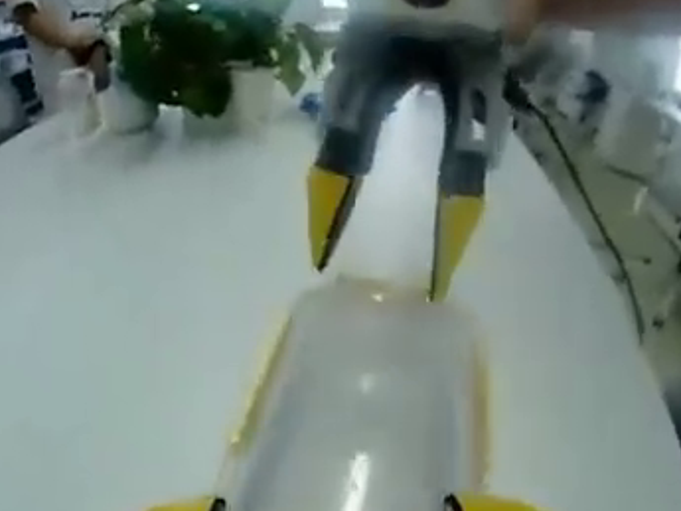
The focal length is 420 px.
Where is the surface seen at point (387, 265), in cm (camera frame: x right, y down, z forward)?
(4.4, 0.9, 38.9)

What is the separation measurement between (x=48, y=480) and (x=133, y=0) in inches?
27.09

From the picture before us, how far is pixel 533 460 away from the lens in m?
0.226

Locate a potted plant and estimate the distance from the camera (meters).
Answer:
[196,42], 0.541 meters

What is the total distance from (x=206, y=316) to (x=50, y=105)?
1.390m

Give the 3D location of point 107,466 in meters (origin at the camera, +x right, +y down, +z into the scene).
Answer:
(-0.144, 0.125, 0.204)

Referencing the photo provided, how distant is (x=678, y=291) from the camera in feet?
5.449

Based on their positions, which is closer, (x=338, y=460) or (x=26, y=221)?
(x=338, y=460)

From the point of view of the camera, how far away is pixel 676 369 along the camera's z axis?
1271 millimetres

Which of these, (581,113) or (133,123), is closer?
(133,123)

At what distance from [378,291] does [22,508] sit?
1.056 ft

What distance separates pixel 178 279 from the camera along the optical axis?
356mm

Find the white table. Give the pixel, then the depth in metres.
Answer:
(48, 421), 0.221 metres

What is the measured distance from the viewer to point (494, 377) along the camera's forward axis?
0.283 m

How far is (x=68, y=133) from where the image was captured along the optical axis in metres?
0.717

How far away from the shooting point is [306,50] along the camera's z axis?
70.1 centimetres

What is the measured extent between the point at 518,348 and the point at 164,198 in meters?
0.425

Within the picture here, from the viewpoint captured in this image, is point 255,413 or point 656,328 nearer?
point 255,413

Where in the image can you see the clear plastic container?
(360, 431)

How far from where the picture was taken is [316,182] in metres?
0.199
